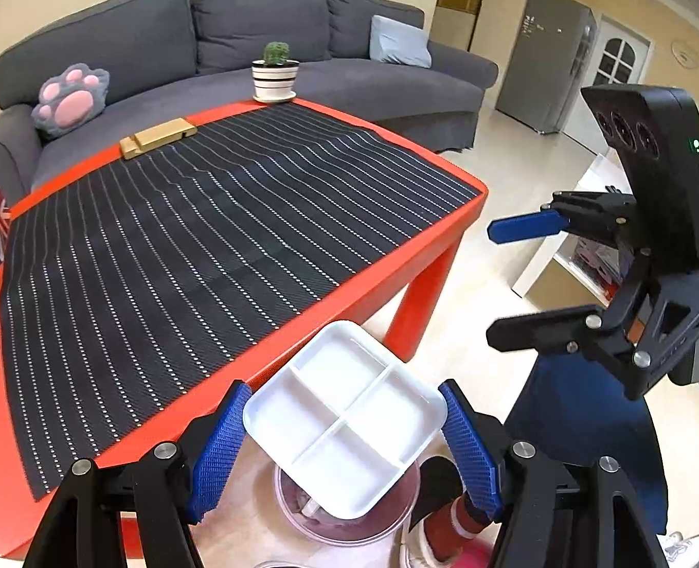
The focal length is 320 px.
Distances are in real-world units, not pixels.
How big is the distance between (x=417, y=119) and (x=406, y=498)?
1392 millimetres

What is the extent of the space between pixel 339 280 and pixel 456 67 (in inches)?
72.51

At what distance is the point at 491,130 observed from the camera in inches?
86.57

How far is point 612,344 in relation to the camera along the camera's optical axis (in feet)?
0.286

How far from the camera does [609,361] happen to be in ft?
0.278

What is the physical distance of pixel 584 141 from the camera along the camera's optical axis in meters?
2.968

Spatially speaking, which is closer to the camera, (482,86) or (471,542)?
(471,542)

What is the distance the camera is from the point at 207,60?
0.920m

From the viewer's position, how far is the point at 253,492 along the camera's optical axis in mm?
504

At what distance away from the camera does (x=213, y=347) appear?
0.664 feet

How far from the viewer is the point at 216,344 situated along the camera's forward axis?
204mm

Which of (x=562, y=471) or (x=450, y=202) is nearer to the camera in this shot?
(x=562, y=471)

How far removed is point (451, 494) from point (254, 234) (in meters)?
0.555

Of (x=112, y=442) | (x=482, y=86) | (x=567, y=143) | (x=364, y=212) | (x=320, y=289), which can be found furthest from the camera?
(x=567, y=143)

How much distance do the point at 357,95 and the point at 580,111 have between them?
381.8 cm

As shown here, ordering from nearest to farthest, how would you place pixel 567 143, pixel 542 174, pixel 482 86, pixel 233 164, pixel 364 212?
pixel 364 212, pixel 233 164, pixel 482 86, pixel 542 174, pixel 567 143

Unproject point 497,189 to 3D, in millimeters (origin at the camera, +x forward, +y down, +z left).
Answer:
(1458, -500, -761)

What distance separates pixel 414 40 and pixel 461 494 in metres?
1.968

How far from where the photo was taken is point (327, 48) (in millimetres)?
1207

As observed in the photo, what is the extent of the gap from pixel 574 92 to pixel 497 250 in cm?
329.1

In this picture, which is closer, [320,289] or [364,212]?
[320,289]

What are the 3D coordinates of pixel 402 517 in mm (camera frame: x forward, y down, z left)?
(344, 319, -76)

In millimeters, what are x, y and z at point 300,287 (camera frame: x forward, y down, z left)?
(247, 2, 39)
